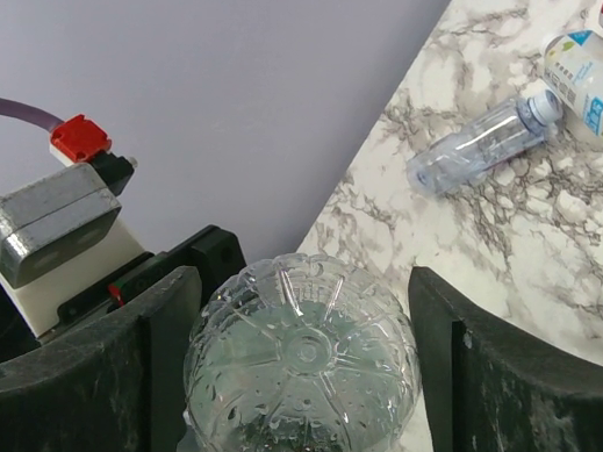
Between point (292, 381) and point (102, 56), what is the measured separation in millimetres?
665

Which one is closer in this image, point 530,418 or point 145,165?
point 530,418

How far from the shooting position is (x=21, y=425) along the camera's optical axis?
2.43 inches

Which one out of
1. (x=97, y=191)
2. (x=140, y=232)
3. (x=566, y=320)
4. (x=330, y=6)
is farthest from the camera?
(x=140, y=232)

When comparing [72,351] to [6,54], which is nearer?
[72,351]

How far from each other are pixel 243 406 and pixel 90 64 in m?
0.665

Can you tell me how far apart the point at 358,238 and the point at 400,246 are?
0.307ft

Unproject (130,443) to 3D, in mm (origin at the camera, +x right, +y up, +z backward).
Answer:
(-31, -40, -95)

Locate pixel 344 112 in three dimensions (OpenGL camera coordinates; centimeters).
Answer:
(7.0, 18.5, -81.1)

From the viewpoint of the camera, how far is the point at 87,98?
0.696 m

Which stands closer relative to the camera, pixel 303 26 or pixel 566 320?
pixel 566 320

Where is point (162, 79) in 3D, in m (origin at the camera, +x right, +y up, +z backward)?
(-0.195, 0.206, -0.712)

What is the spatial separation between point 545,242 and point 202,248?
359 millimetres

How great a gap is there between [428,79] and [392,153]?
0.119 meters

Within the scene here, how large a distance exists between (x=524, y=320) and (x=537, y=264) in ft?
0.179

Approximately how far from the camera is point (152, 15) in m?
0.672

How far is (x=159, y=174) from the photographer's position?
774 mm

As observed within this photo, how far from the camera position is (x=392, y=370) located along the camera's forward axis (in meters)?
0.131

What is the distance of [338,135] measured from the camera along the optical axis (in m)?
0.827

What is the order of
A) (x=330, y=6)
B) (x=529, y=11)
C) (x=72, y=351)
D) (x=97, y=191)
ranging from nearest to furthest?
(x=72, y=351)
(x=97, y=191)
(x=529, y=11)
(x=330, y=6)

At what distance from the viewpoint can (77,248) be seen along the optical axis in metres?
0.211

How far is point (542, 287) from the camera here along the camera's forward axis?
0.458 m

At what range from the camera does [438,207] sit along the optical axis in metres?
0.607
